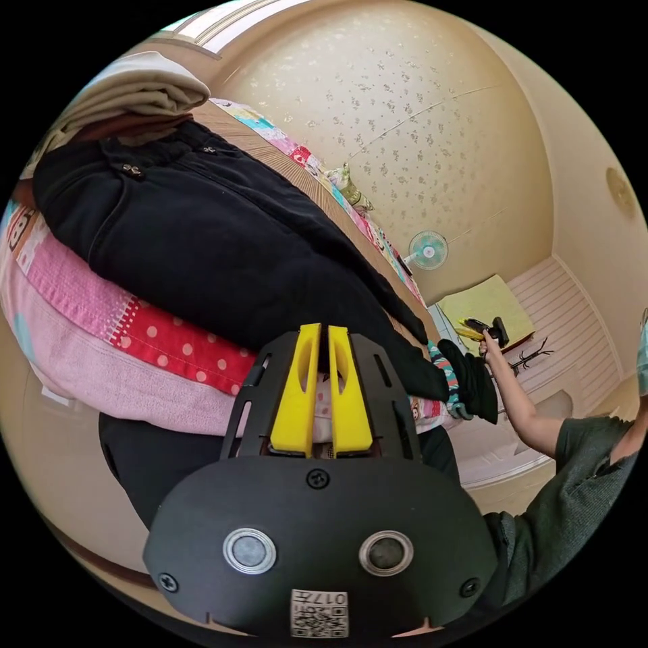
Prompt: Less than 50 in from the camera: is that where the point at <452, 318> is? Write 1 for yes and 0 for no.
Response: 0

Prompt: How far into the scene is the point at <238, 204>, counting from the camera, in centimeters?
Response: 19.4

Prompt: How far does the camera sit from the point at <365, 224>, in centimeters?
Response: 137.1

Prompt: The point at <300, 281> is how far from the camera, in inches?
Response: 8.8

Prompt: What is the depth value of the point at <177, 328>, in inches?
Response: 5.0

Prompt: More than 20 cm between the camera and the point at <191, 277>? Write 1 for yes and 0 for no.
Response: 0

